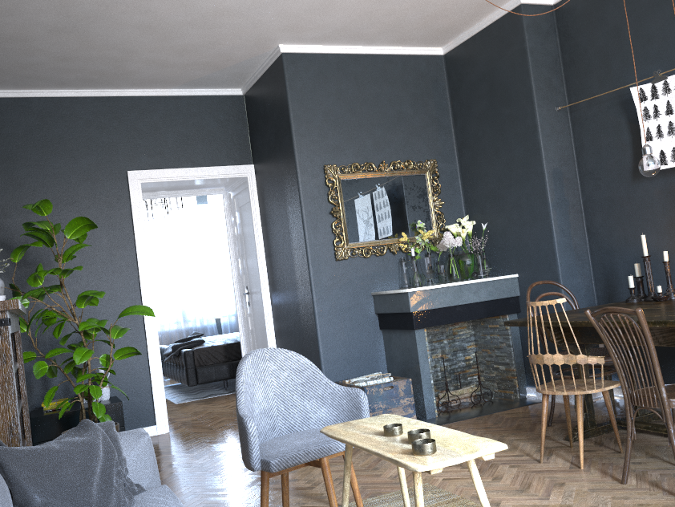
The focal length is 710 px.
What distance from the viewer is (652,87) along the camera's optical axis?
4462 mm

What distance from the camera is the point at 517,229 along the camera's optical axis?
5.52 m

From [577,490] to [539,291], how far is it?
231 cm

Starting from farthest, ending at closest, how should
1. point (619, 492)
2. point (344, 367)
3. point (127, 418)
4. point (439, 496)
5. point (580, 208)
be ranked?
point (127, 418) > point (344, 367) > point (580, 208) > point (439, 496) > point (619, 492)

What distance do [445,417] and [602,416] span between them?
3.67 feet

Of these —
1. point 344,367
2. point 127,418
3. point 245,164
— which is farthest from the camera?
point 245,164

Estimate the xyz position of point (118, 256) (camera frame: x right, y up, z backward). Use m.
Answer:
(-1.88, -0.02, -6.11)

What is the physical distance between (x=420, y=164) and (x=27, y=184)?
3263mm

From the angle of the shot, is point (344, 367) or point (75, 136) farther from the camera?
point (75, 136)

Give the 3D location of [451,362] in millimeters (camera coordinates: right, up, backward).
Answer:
(954, -906, -5926)

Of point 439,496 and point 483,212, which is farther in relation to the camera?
point 483,212

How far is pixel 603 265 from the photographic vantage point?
5.13 m

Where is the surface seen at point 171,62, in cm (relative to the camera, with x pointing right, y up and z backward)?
(-133, 153, -571)

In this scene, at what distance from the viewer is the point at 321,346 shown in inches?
218

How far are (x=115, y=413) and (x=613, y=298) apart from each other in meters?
3.82

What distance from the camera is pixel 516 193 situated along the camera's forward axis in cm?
549

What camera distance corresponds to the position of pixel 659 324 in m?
3.15

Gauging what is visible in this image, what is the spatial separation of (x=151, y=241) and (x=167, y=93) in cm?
463

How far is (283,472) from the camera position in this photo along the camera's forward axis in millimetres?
3071

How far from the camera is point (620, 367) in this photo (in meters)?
3.18

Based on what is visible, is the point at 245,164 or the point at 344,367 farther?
the point at 245,164

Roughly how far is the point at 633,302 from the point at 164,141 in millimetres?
4127

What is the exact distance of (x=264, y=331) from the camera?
22.8ft
